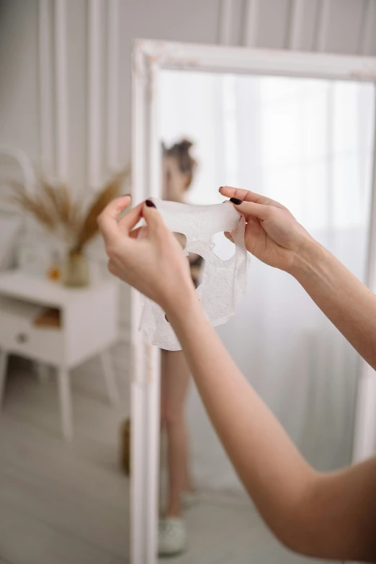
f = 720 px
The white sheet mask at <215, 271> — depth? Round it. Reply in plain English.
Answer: Somewhere near 1.0 m.
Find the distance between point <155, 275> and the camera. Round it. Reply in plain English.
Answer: Somewhere near 0.9 m.
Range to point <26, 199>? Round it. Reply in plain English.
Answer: About 1.4 m from the camera.
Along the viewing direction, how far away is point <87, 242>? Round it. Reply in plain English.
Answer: 1.4 m from the camera.
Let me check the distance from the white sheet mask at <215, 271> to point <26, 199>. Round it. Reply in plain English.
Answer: Best guess: 0.6 m.
